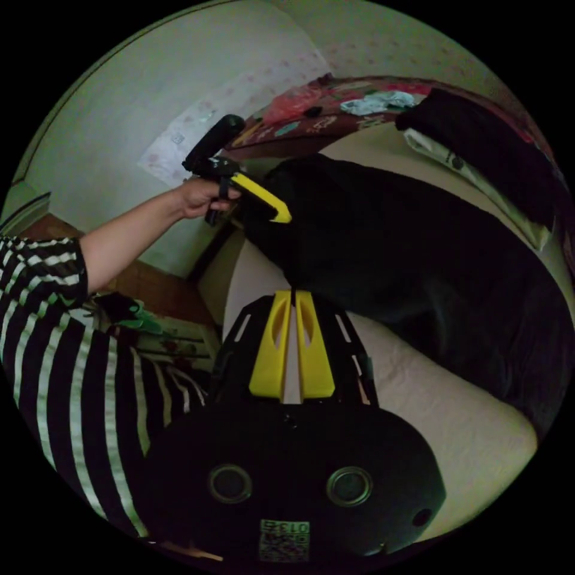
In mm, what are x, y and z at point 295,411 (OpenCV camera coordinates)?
(2, 39, 48)

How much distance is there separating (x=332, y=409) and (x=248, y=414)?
0.092 feet

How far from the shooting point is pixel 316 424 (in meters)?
0.044

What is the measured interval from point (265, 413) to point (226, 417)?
13mm

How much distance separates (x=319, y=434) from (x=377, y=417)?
0.021 m

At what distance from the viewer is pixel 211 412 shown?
46 mm

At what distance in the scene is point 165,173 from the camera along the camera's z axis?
3.917 ft

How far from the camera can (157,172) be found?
1.143m

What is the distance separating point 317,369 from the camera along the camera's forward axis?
6.8cm

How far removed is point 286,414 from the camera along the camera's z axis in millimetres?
47

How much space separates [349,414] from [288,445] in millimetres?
22

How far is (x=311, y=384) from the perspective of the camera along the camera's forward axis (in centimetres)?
6.3

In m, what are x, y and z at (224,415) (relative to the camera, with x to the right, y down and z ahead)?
(-0.022, 0.041, 0.046)

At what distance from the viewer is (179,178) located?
132.5 cm

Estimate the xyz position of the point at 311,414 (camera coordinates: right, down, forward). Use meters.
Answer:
(0.007, 0.039, 0.047)

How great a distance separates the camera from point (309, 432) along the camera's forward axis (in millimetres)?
42
